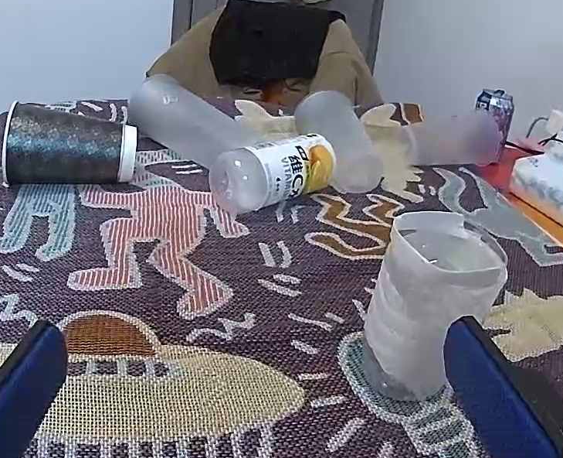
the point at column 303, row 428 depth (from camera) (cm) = 25.4
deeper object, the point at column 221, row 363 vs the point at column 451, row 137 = point at column 451, row 137
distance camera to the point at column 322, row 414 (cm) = 26.6
